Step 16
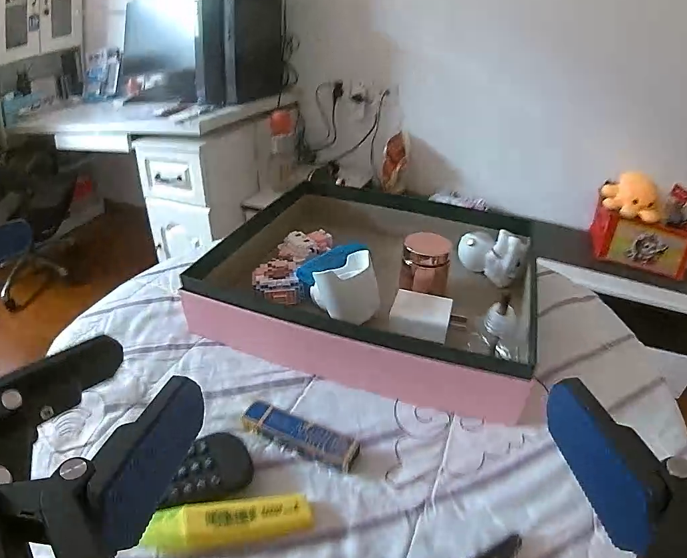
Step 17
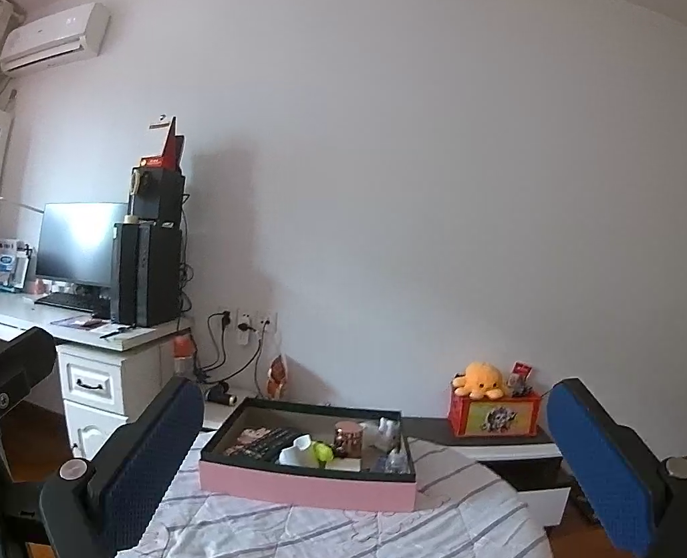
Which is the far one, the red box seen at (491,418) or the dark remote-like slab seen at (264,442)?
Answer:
The red box
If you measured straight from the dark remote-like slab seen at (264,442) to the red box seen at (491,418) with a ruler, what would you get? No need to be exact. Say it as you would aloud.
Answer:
One thousand seventy-nine millimetres
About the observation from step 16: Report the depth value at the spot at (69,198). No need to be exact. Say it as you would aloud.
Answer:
One thousand five hundred ninety-five millimetres
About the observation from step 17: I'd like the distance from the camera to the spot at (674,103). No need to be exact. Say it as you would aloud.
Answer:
One thousand five hundred four millimetres
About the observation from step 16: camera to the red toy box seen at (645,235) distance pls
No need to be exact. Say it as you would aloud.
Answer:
Nine hundred fifty-three millimetres
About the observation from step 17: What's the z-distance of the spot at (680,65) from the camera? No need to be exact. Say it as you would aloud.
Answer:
One thousand four hundred eighty-eight millimetres
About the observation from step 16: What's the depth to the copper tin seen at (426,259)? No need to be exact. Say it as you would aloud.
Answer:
Three hundred fifty-nine millimetres
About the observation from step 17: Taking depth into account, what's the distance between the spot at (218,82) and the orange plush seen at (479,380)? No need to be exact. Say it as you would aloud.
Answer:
One thousand six hundred sixty millimetres
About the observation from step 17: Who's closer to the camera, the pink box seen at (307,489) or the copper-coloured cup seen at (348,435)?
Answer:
The pink box
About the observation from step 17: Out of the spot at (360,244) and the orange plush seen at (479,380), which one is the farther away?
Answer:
The spot at (360,244)
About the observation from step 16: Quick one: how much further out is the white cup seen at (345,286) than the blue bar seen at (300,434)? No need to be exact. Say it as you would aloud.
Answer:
Seventy-five millimetres
